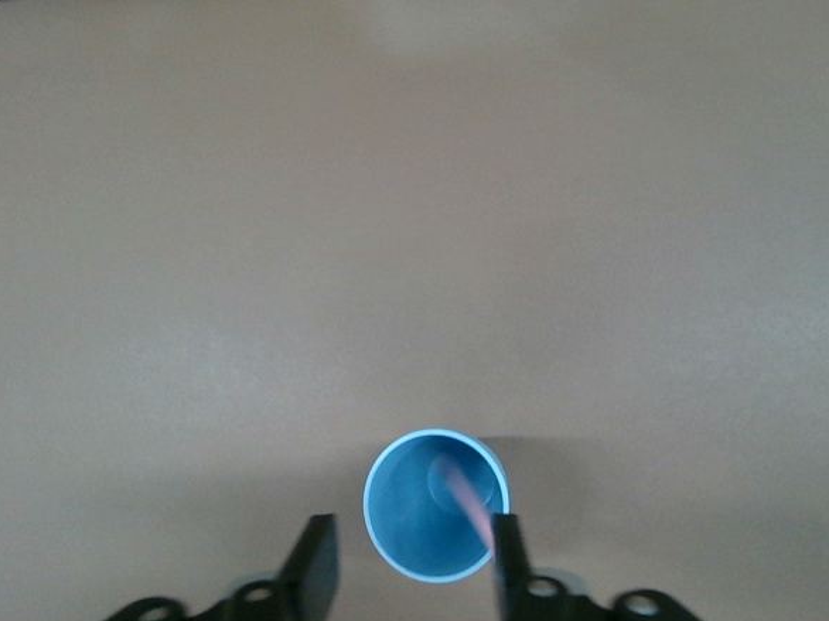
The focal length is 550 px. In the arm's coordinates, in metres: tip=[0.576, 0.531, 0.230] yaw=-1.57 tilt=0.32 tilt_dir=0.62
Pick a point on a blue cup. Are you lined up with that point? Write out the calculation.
Blue cup: at (422, 529)
Spot straight below the gripper: (488, 474)
Gap right in the image ~ -0.040 m
Gap up in the image ~ -0.032 m
Image right, in the arm's axes = (cos(yaw), sin(yaw)) = (cos(-1.57), sin(-1.57)) = (0.001, -1.000)
Image up, in the arm's axes = (-sin(yaw), cos(yaw)) = (1.000, 0.001)
Move = gap right * image right + gap up * image up = -0.040 * (0.001, -1.000) + (-0.032) * (1.000, 0.001) = (-0.032, 0.040) m
New position = tip + move = (0.576, 0.531) + (-0.032, 0.040) = (0.544, 0.571) m
Distance to move = sqrt((-0.032)**2 + 0.040**2) = 0.051 m
Lined up (within 0.02 m)? 0.051 >= 0.02, so no
